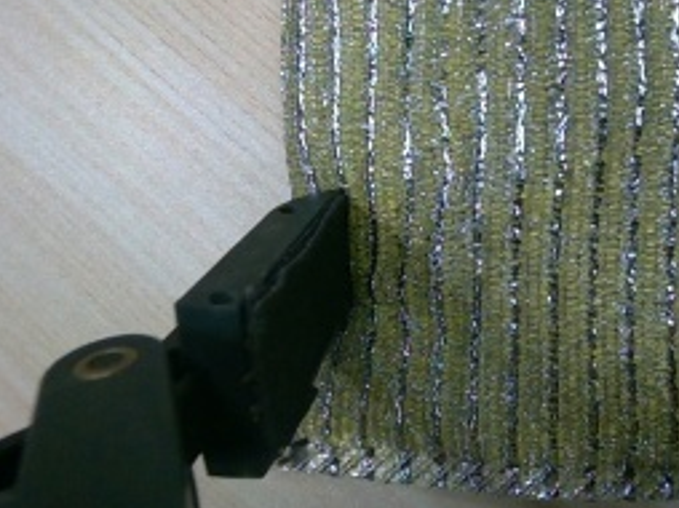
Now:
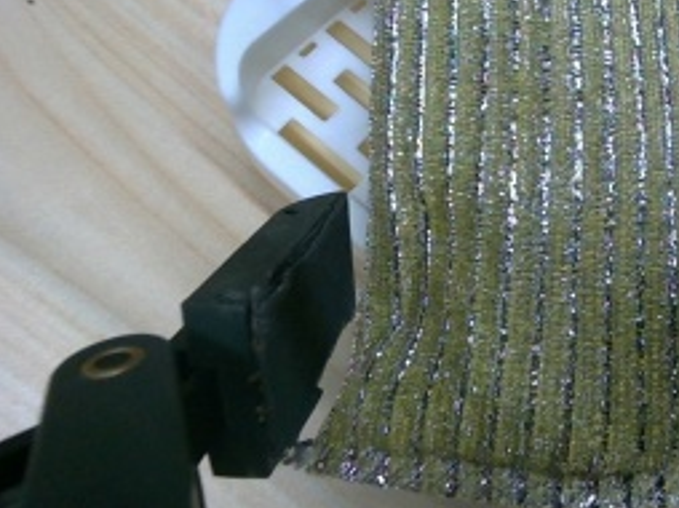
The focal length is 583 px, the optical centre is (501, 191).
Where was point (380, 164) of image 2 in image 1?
moved
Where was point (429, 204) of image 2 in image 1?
moved
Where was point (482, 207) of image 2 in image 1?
moved
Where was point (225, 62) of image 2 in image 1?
out of view
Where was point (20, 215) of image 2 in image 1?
out of view
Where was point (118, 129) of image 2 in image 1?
out of view
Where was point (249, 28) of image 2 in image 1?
out of view
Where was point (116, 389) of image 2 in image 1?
on the gripper
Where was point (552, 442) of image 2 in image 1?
moved
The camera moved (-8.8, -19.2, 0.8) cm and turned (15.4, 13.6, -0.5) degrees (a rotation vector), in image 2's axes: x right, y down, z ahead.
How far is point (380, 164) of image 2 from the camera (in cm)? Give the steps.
Match in image 1: it moved, so can't triangulate
Depth ≈ 9.1 cm
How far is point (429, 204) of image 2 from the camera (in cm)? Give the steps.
Match in image 1: it moved, so can't triangulate
Depth ≈ 8.9 cm
